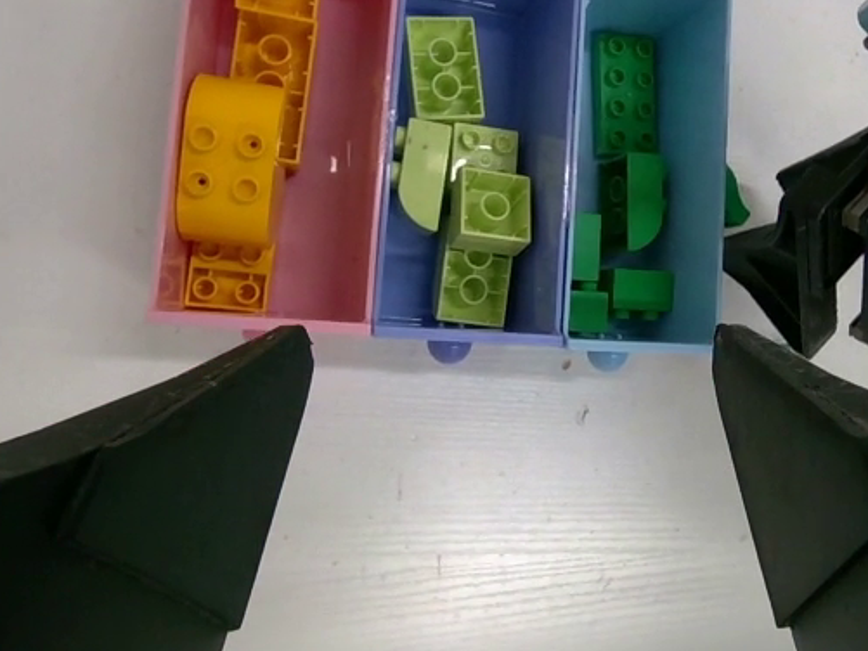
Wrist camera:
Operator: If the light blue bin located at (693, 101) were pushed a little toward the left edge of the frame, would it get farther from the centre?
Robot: No.
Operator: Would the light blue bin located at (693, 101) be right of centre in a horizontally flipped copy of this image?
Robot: No.
